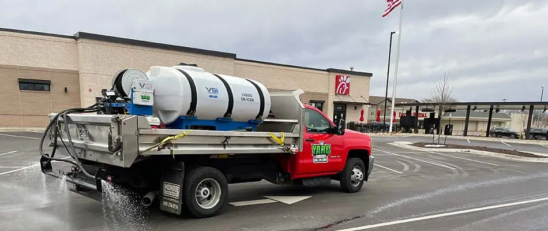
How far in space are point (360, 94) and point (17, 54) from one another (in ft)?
108

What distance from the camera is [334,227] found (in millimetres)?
5254

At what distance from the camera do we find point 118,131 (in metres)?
4.32

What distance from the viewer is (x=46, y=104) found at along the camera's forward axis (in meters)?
23.7

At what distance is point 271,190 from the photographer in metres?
7.84

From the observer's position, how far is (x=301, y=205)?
6.61 meters

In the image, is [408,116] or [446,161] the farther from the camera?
[408,116]

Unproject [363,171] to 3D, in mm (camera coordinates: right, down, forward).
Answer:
(2158, 1339, 8203)

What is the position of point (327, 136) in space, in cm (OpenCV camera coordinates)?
(114, 44, 721)

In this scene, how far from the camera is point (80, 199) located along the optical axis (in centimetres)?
621

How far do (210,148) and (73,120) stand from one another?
2.09 meters

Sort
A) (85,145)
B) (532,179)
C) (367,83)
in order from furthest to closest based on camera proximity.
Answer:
1. (367,83)
2. (532,179)
3. (85,145)

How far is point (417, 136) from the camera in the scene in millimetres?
36000

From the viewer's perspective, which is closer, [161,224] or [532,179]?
[161,224]

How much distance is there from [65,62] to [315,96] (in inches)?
928

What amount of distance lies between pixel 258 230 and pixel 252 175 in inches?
60.7

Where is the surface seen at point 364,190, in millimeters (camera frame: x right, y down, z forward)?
(2254, 1853, 8461)

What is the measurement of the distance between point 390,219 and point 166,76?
14.7 feet

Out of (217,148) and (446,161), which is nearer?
(217,148)

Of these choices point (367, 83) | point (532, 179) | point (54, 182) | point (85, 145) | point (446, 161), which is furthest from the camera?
point (367, 83)

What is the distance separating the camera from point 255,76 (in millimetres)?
33094

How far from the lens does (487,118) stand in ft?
219

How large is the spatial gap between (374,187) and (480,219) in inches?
119
